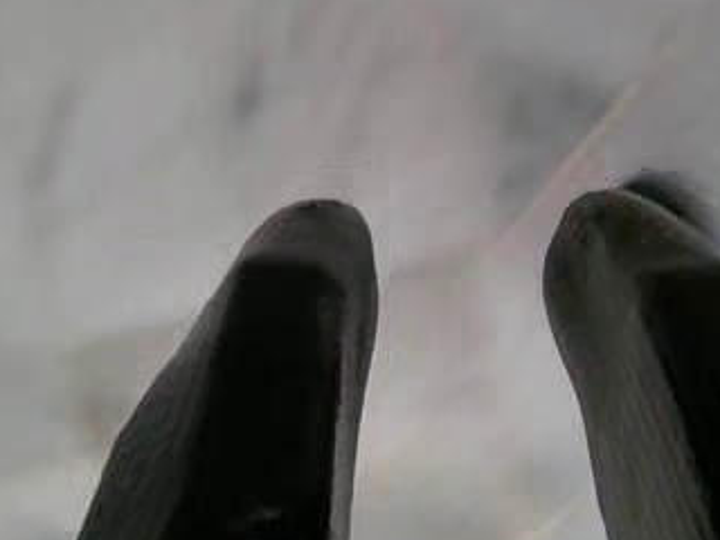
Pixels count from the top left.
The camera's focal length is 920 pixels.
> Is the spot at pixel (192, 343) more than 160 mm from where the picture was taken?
nope
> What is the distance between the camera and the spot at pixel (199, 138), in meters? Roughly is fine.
Roughly 0.74 m.
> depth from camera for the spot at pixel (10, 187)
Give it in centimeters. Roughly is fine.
Maybe 82 cm.
